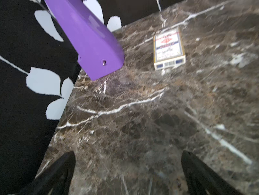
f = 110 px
- measured distance the surface at [133, 57] to the purple block near [90, 42]: 0.114 m.
- lens-to-purple block near [90, 42] distance: 0.222 m.
- the surface at [79, 41] → the surface at [180, 68] length: 0.211 m.
- distance the surface at [250, 7] to the surface at [47, 163]: 0.522 m.
